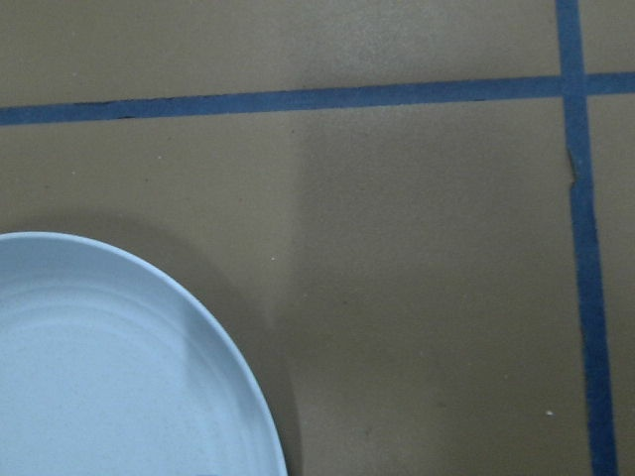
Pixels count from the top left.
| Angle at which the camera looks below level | 80 degrees |
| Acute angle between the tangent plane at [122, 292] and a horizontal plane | 40 degrees |
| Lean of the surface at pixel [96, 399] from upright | 90 degrees |
